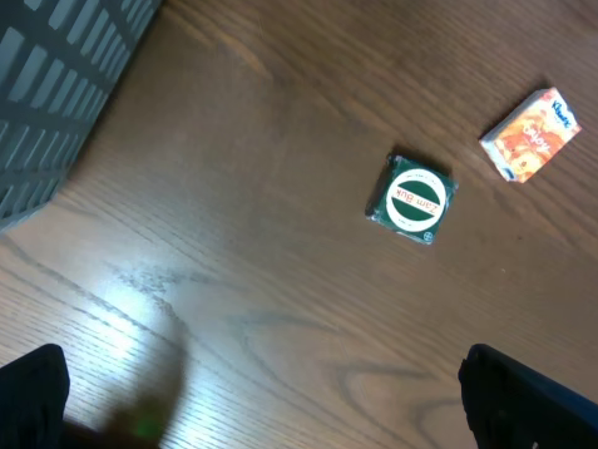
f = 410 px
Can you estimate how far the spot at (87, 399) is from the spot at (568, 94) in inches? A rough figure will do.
22 inches
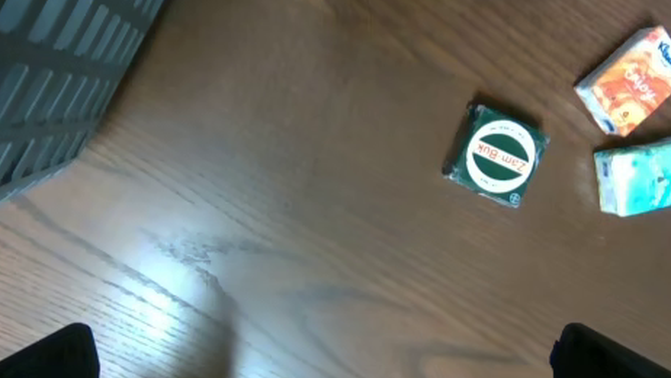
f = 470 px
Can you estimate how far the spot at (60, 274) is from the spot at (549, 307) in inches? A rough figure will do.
16 inches
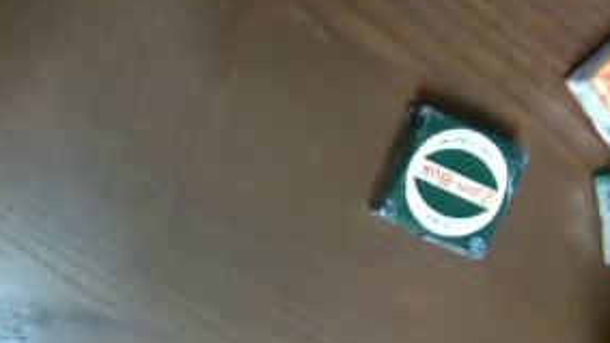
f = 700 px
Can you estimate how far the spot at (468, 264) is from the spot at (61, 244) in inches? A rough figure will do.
9 inches
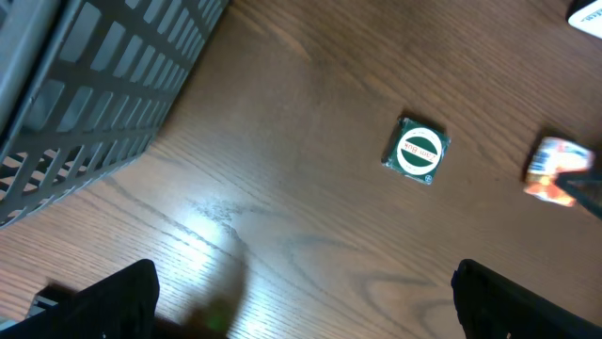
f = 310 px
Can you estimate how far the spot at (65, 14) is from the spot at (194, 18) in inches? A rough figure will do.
6 inches
